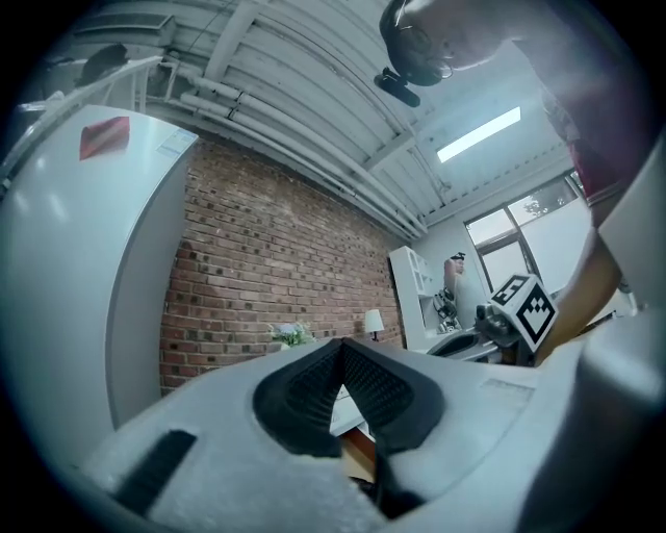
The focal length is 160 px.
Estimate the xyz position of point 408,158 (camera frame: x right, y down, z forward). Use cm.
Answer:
(95.5, -142.3, 172.7)

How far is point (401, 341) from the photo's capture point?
1.686m

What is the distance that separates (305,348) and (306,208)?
1446mm

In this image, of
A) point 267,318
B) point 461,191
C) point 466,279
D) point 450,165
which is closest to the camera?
point 267,318

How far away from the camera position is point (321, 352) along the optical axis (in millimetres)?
96

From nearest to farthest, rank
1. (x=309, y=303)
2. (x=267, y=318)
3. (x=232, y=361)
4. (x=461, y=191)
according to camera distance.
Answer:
(x=232, y=361) < (x=267, y=318) < (x=309, y=303) < (x=461, y=191)

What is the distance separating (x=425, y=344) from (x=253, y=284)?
175.1cm

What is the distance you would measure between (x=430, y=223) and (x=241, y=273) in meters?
3.129

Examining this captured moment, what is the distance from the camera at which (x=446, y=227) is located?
254.9 centimetres

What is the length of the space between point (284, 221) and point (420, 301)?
1.995 metres

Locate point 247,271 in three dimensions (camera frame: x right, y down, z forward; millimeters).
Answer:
(-537, 29, 875)

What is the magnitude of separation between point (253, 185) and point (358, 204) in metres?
1.386

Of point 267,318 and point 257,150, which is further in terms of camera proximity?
point 257,150

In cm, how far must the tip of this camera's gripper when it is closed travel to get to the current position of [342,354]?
1.2

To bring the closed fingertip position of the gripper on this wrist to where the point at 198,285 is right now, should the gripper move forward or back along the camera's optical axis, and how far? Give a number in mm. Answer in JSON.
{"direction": "forward", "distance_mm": 555}

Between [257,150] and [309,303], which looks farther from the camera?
[257,150]

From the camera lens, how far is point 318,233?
1.394 meters

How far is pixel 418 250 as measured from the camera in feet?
9.321

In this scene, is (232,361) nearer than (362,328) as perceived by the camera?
Yes

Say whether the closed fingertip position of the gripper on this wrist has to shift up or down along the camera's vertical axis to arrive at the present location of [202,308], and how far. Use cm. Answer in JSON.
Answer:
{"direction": "down", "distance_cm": 16.3}

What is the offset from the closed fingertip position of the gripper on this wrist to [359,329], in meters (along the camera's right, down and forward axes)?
(0.199, 0.504, 1.209)

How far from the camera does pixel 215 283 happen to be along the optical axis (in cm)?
73.3

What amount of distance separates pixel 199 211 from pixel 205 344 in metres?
0.768

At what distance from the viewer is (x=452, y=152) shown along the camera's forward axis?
1214 millimetres

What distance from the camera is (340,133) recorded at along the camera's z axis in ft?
4.753

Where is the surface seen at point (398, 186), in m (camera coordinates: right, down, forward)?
(0.941, -1.210, 2.148)

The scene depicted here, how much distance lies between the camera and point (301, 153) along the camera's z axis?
126.6 centimetres
